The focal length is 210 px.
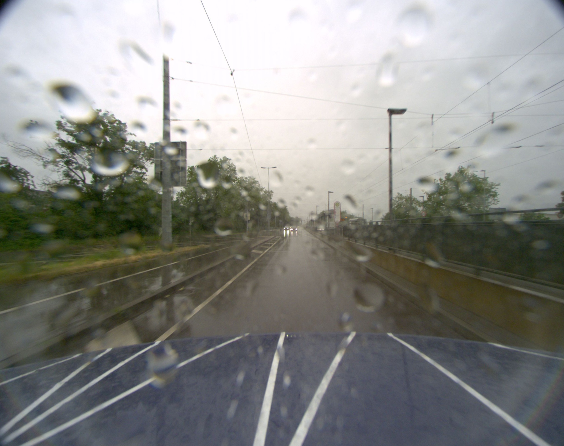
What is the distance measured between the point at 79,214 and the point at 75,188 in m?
6.01

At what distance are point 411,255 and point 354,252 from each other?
188 inches

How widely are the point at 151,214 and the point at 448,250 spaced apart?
28639 mm

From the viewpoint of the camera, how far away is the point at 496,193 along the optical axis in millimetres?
34141

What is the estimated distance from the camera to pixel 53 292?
4.96 m

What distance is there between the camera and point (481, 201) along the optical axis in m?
36.9

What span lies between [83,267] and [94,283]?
2769 mm

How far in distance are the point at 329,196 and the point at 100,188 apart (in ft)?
71.3

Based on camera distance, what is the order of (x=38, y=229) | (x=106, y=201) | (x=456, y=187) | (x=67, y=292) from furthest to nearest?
(x=456, y=187) > (x=106, y=201) > (x=38, y=229) > (x=67, y=292)

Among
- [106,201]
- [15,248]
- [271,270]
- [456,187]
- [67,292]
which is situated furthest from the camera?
[456,187]

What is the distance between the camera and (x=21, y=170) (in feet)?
67.4

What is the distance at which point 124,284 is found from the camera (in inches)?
226

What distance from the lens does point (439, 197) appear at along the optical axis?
37.5 m

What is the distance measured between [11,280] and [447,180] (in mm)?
51628

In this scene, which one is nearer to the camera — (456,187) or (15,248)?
(15,248)

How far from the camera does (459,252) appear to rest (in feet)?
11.5

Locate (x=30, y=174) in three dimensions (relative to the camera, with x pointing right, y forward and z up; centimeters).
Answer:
(-2438, 2049, 470)

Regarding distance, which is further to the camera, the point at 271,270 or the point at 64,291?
the point at 271,270

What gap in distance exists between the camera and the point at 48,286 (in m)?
5.57

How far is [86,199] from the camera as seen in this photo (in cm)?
1857

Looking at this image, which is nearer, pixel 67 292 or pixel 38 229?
pixel 67 292

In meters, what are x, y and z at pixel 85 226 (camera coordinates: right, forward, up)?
(-17.74, 18.90, -0.36)

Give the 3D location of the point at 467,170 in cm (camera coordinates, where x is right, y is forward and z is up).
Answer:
(3296, 3701, 936)
